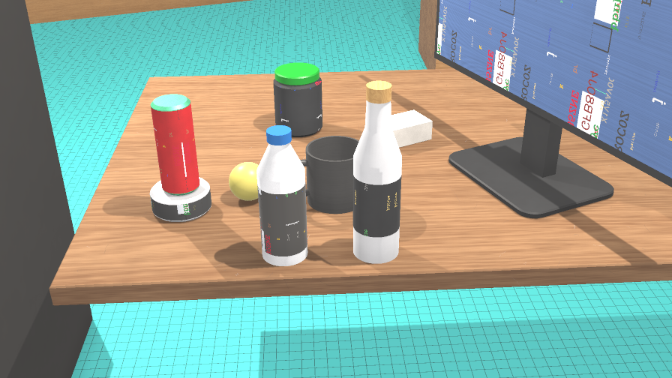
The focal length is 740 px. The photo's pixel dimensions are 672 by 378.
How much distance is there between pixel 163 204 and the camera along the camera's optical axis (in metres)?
1.029

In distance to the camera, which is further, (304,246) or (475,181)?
(475,181)

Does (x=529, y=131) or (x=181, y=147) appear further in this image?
(x=529, y=131)

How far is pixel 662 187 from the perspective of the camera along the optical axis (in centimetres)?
112.0

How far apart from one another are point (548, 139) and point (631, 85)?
0.643 ft

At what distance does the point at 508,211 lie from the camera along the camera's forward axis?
1061 millimetres

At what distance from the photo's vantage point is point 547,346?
5.784 ft

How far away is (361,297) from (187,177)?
995 mm

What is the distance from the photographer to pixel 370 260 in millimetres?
949

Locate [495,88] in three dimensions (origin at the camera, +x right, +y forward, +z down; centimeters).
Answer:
(25.2, 117.3, -15.8)

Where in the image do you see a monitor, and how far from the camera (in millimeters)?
(567, 85), 1020 millimeters

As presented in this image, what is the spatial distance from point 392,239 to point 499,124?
479mm

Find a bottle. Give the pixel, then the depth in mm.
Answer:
(282,200), 900 mm

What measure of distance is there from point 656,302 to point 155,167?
1.361 metres

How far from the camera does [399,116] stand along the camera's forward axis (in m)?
1.275

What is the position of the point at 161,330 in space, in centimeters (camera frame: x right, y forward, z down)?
(-43.0, 182.8, 34.8)

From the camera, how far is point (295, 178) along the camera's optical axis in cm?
89.4

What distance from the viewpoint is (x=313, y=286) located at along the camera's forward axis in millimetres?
934

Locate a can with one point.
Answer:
(175, 144)

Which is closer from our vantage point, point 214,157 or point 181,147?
point 181,147
